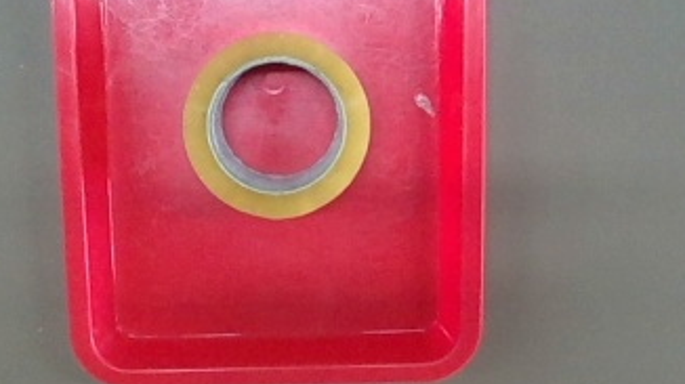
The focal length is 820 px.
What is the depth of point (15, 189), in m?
0.535
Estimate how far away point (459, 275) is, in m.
0.523
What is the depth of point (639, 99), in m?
0.537
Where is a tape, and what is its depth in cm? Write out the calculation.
Location: (267, 196)
Edges: (276, 32), (276, 219)
Apparent size = 219 − 32 = 187 px
Real size ≈ 11.1 cm
Depth = focal length × real size / apparent size = 820 × 11.1 / 187 = 48.7 cm
